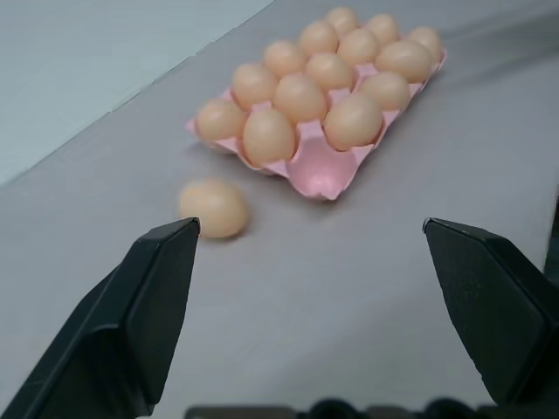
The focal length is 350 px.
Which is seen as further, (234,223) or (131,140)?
(131,140)

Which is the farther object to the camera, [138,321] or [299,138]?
[299,138]

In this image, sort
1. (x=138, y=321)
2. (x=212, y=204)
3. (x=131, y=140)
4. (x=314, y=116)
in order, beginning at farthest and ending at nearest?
(x=131, y=140), (x=314, y=116), (x=212, y=204), (x=138, y=321)

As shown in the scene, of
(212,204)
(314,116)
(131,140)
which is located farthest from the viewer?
(131,140)

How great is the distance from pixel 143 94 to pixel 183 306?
1.073ft

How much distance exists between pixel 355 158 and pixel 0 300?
24.9 cm

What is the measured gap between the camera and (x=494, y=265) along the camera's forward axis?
0.072 metres

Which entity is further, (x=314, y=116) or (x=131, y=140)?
(x=131, y=140)

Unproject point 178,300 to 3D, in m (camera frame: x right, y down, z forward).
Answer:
(-0.024, 0.021, 0.082)

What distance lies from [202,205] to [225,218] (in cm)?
1.8

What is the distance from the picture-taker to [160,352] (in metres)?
0.071

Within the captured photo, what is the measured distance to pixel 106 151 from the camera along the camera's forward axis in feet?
0.994

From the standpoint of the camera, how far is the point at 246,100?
281 mm

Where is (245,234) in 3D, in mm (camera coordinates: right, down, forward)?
(-23, 16, 234)

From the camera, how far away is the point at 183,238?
88 mm

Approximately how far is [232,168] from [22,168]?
18.7 cm

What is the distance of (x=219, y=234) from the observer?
23.0 centimetres

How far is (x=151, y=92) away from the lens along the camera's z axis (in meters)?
0.357

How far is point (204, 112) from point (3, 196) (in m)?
0.180

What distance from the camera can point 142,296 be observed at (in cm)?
6.4

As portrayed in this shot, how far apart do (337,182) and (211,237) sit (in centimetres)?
9.4

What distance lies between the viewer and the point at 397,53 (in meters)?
0.281

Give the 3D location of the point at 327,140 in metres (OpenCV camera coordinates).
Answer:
(0.035, -0.053, 0.256)
